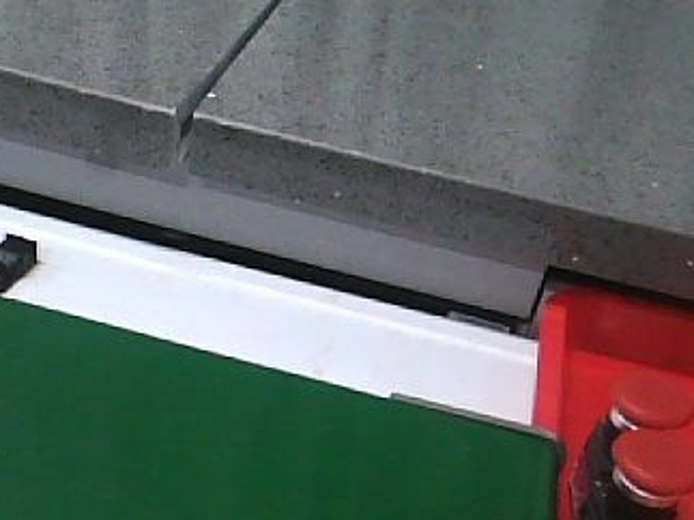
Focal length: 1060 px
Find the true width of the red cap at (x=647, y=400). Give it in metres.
Best guess: 0.035 metres.
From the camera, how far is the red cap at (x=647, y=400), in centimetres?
It's 47.4 centimetres away.
